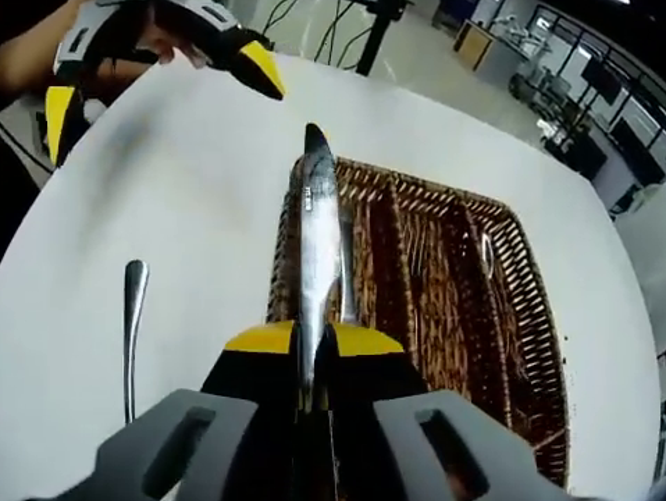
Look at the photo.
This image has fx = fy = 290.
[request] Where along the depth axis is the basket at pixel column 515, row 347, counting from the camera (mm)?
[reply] Approx. 243 mm
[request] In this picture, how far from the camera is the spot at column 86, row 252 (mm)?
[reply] Approx. 172 mm
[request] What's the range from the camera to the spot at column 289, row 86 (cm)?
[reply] Approx. 37.6 cm
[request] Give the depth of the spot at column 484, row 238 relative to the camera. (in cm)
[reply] Approx. 27.2 cm
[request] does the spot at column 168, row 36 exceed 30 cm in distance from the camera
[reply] Nope
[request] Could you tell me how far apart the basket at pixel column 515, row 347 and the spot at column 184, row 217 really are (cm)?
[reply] Approx. 32.9 cm
